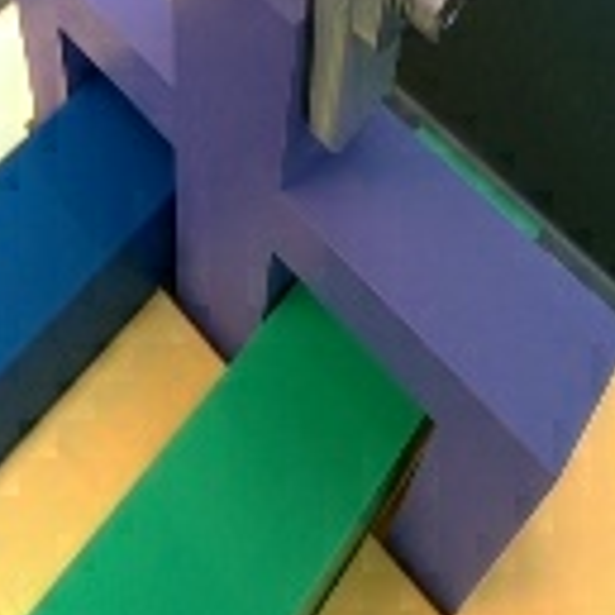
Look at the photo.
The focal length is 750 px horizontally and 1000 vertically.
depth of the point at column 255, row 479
16.0 centimeters
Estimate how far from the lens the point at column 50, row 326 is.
17.0 centimeters
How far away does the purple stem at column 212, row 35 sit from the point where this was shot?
13.8 centimeters
